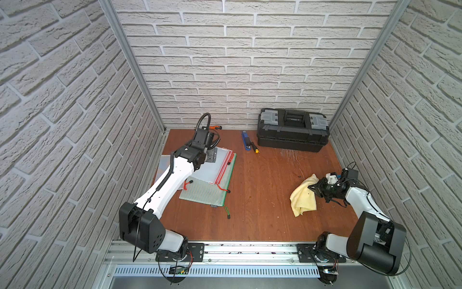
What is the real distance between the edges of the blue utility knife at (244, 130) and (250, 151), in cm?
14.4
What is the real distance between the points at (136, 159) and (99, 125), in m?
0.312
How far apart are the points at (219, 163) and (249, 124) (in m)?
0.383
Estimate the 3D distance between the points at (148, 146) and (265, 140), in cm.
72.8
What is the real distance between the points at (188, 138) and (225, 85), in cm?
42.7
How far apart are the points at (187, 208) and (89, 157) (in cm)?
46.3
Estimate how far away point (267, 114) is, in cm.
107.3
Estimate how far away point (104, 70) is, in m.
0.713
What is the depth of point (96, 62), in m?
0.666
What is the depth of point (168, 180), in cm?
48.2
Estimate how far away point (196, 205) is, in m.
0.891
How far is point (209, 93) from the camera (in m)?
1.057
